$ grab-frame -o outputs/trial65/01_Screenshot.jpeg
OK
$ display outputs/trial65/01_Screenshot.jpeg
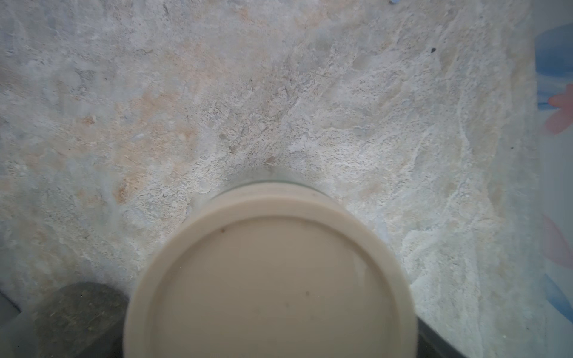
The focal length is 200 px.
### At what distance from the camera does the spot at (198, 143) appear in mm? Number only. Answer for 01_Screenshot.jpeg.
173

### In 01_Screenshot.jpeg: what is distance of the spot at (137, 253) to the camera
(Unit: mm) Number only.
180

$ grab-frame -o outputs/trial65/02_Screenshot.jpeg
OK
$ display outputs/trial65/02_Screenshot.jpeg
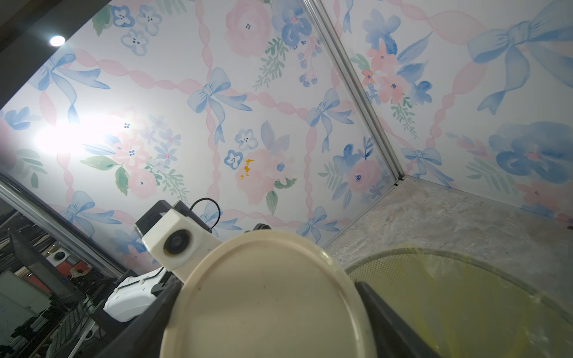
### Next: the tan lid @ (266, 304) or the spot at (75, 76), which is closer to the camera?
tan lid @ (266, 304)

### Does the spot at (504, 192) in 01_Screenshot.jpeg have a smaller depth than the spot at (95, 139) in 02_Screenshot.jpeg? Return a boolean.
true

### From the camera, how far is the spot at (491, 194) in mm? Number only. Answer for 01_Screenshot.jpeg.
191

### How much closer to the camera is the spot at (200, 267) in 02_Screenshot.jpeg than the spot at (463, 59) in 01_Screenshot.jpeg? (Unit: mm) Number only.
89

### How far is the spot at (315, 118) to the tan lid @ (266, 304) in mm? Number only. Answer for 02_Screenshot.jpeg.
680

